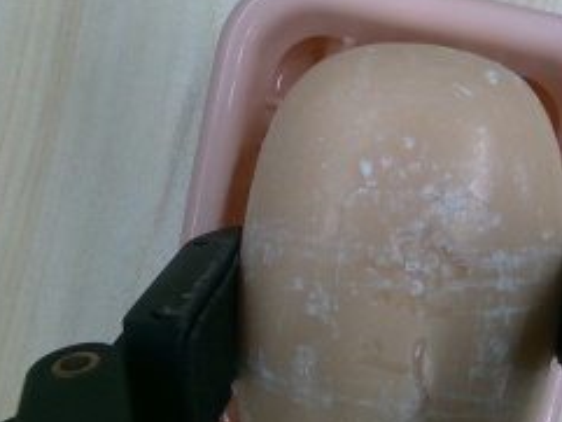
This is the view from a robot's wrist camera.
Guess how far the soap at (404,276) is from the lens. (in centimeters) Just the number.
7.1
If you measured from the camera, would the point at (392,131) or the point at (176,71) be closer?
point at (392,131)
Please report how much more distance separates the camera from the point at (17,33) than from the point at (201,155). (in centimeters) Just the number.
3.2
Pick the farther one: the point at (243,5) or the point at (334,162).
point at (243,5)
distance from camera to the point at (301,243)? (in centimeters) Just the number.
7.6
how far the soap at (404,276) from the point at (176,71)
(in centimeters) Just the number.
9.2
